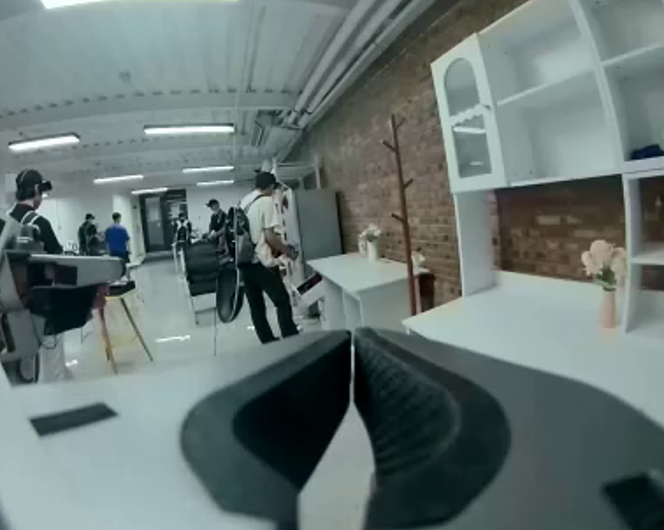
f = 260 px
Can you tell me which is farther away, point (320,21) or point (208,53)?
That's point (208,53).
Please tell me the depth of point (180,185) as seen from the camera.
It's roughly 420 centimeters from the lens.
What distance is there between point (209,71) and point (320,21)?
Roughly 138 centimeters in a straight line.
